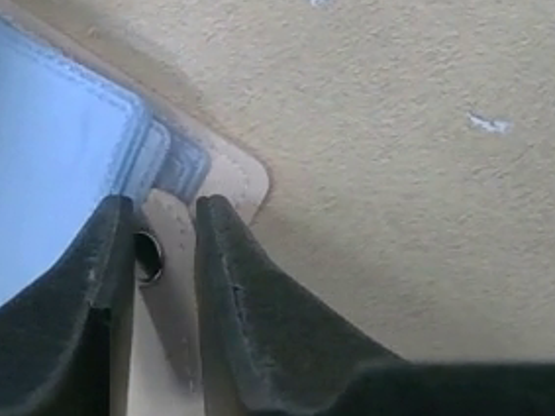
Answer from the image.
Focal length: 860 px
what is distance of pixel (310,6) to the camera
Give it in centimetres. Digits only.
14.7
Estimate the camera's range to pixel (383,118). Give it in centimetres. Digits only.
15.0
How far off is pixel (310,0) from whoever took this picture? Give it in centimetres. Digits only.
14.7
